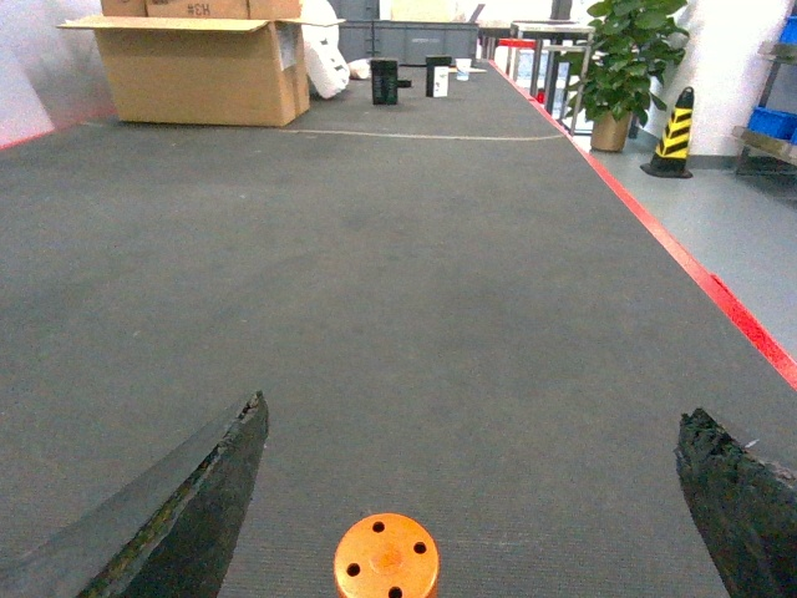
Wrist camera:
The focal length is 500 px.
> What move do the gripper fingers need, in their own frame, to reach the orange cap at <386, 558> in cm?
1.8 left; 13.4 down; 5.6 forward
